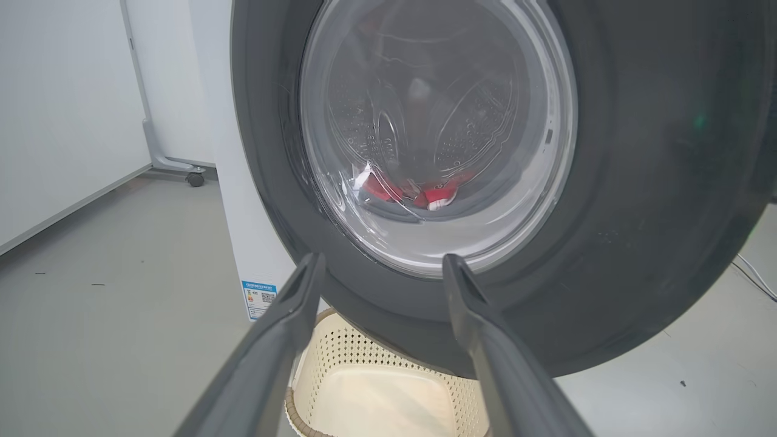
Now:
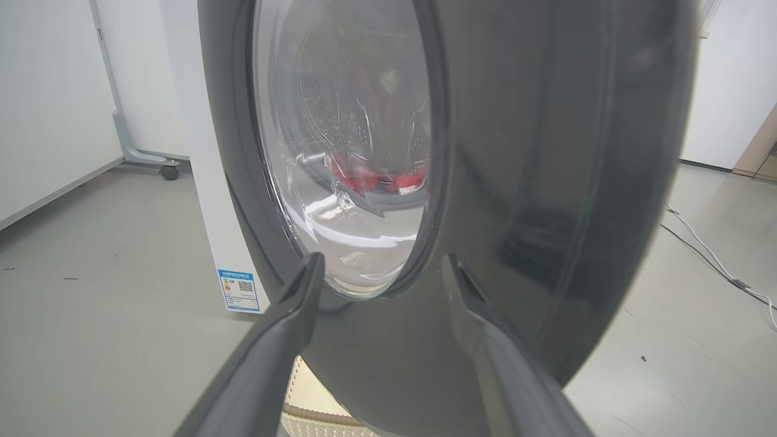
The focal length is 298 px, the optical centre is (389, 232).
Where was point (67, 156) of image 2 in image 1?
[98, 163]
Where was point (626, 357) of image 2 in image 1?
[663, 381]
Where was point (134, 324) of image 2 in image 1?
[158, 333]
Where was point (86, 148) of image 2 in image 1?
[116, 155]
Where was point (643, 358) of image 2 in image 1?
[683, 382]
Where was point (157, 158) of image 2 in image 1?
[184, 165]
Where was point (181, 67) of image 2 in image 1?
[211, 79]
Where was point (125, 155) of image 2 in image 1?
[153, 162]
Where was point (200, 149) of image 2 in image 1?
[227, 157]
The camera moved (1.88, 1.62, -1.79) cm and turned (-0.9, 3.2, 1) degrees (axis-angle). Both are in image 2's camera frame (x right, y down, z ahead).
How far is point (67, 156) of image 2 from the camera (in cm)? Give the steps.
Same point in image 1: (98, 163)
Lens distortion: too large to triangulate
Depth ≈ 84.8 cm
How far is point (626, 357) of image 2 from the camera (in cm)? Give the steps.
Same point in image 1: (663, 381)
Lens distortion: too large to triangulate
Depth ≈ 71.0 cm
